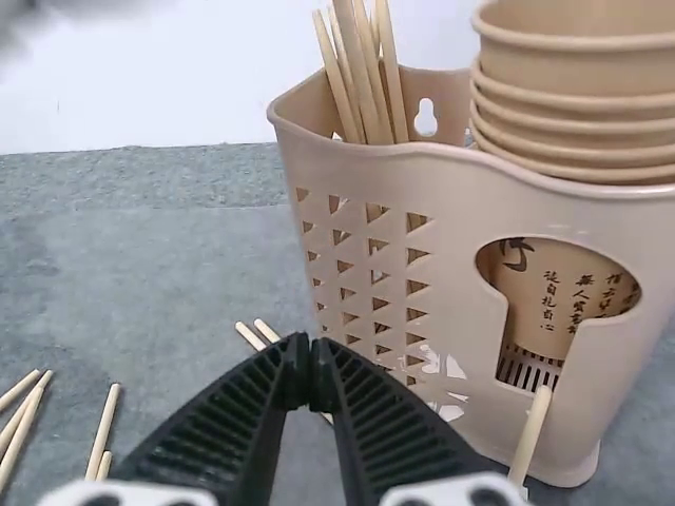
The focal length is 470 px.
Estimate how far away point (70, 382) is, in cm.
29.1
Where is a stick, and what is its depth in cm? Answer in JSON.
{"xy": [109, 410], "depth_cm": 27.2}
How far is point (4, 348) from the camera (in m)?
0.316
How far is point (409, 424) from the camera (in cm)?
9.4
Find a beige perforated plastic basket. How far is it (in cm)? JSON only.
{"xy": [402, 294], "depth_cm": 18.2}
